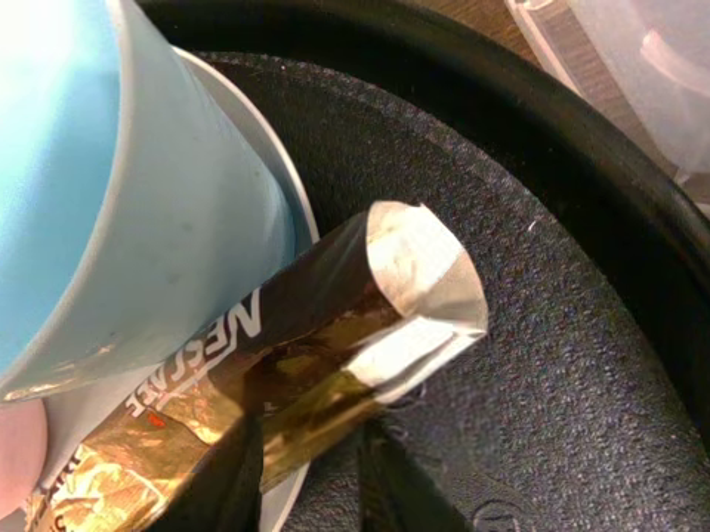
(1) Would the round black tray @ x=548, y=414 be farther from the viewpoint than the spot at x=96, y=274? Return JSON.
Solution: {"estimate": true}
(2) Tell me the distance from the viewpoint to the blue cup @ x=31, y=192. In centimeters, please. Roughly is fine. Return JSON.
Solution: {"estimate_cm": 9}
